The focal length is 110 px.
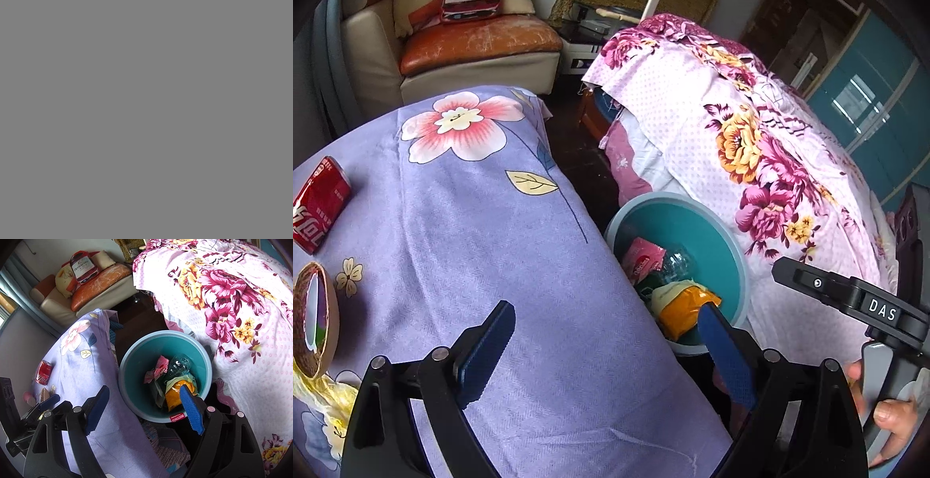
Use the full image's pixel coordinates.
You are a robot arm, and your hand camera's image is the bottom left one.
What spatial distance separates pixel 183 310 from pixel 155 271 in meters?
0.190

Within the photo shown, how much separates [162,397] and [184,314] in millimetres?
274

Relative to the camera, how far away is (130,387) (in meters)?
0.309

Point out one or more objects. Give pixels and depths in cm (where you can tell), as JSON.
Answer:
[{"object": "pink wrapper", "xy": [161, 366], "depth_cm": 37.0}, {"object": "crushed clear plastic bottle", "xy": [180, 365]}, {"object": "orange packet", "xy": [173, 397], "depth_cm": 29.0}]

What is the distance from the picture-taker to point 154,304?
1032 mm

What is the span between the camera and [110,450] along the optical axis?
16.6 centimetres

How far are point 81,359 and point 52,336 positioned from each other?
40.88 inches

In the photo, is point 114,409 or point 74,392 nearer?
point 114,409

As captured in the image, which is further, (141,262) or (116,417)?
(141,262)

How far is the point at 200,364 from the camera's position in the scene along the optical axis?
281 mm

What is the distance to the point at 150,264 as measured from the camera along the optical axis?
33.5 centimetres

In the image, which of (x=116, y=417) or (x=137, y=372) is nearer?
(x=116, y=417)

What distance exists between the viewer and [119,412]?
8.18 inches

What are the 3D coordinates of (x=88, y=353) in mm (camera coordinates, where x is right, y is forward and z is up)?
(-162, 292, 12)

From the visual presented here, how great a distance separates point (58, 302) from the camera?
712 mm

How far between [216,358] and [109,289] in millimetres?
967

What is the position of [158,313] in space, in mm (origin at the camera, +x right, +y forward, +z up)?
(119, 969, 399)

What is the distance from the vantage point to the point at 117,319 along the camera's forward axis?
21.95 inches
